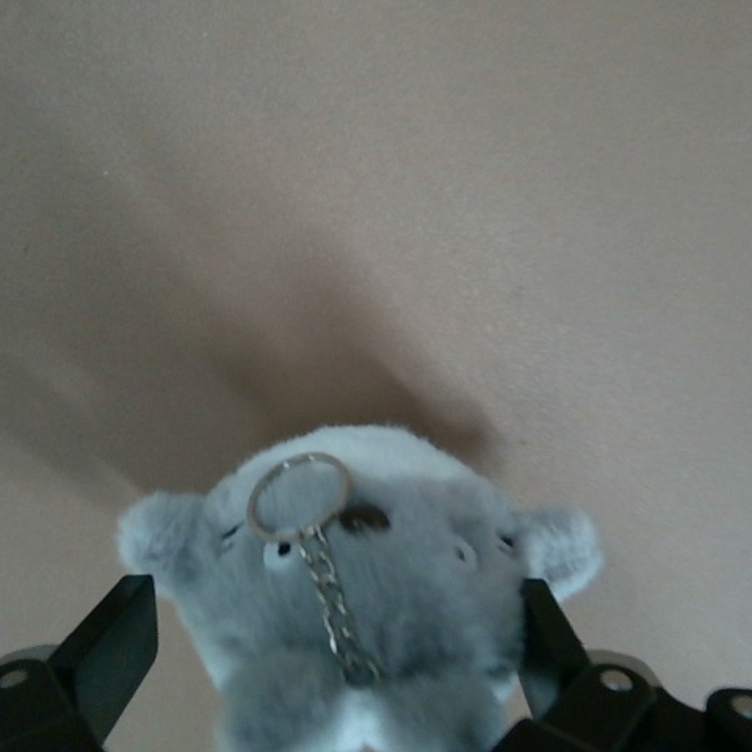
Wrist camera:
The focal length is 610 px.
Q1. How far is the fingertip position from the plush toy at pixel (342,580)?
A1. 4.0 centimeters

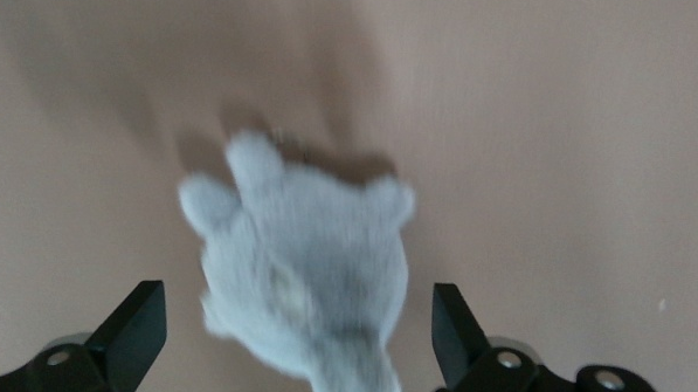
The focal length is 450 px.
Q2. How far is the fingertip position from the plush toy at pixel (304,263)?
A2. 3.9 centimeters

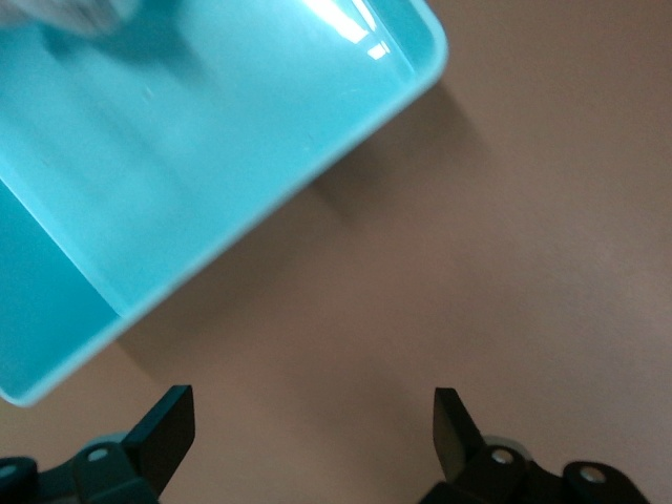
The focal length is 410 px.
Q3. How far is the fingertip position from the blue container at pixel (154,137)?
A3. 22.9 centimeters

